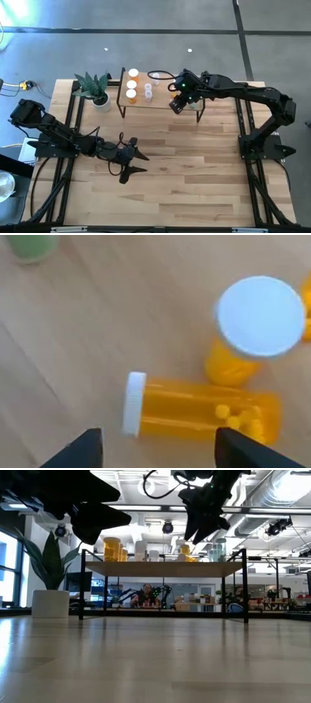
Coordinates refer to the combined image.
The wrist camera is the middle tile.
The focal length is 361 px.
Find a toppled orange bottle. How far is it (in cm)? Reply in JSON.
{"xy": [200, 412], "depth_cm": 14.6}
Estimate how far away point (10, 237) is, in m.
0.164
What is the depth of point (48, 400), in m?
0.320
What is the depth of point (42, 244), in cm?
17.7
